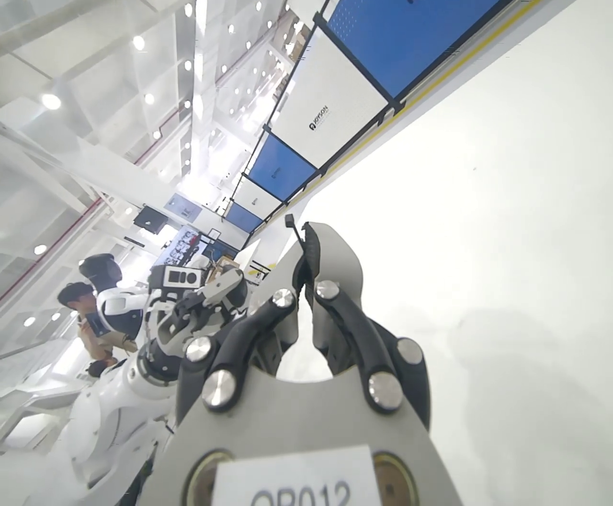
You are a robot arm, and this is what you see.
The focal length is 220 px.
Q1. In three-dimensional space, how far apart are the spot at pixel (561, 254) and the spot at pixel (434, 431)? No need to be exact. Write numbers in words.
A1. Six inches.

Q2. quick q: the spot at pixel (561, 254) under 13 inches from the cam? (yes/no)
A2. Yes.

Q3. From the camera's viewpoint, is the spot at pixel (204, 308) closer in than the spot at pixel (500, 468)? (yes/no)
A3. No.

